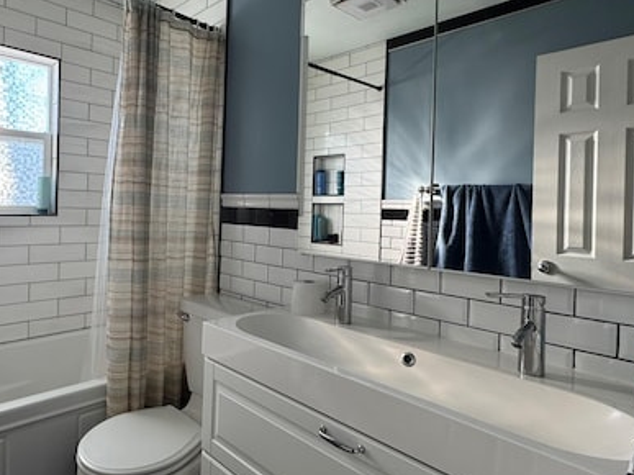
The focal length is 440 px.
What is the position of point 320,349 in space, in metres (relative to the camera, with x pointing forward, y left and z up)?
(1.62, 0.01, -0.39)

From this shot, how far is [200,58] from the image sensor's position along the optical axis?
6.74ft

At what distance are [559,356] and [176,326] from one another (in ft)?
4.69

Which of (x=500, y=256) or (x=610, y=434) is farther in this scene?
(x=500, y=256)

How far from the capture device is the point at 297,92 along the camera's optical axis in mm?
1893

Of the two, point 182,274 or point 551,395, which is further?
point 182,274

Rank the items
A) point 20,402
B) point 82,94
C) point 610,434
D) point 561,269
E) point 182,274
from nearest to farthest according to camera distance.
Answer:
1. point 610,434
2. point 561,269
3. point 20,402
4. point 182,274
5. point 82,94

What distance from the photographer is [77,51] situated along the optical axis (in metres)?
2.41

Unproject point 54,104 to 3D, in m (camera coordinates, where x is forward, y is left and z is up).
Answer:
(2.35, 1.55, 0.79)

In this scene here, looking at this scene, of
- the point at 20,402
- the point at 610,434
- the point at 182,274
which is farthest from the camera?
the point at 182,274

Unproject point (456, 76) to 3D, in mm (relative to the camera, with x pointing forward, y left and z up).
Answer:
(1467, -417, 509)

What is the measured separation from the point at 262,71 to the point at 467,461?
168 cm

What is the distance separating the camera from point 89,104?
2488 mm

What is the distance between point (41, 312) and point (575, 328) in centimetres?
254

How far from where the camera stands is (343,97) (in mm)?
1747

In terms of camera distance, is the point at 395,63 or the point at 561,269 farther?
the point at 395,63

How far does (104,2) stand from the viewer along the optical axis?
98.4 inches

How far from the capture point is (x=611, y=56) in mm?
1213

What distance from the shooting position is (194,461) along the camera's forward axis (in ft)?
5.29

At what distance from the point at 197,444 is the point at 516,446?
3.75 ft

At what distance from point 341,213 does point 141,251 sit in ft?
2.80

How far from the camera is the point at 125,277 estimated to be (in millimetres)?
1785

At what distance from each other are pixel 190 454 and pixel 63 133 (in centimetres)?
192
